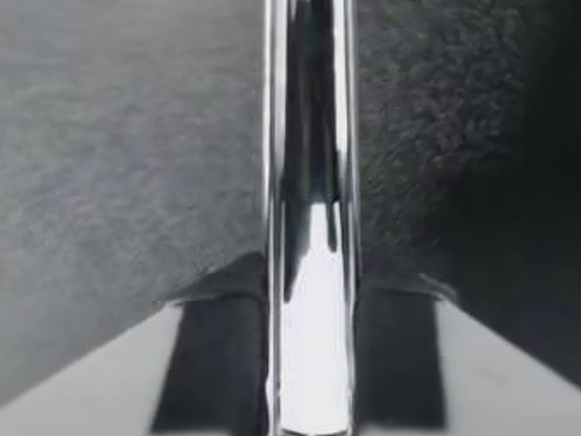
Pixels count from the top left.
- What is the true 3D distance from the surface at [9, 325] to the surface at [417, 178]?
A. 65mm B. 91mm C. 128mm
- B. 91mm
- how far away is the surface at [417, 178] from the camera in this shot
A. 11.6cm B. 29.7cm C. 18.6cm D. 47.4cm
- C. 18.6cm
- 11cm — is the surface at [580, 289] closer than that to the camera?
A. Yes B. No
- B. No
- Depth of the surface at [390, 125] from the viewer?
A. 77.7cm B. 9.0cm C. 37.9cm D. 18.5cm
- D. 18.5cm
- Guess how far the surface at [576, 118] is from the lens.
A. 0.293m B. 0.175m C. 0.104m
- B. 0.175m
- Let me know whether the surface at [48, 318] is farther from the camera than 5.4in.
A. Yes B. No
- A. Yes
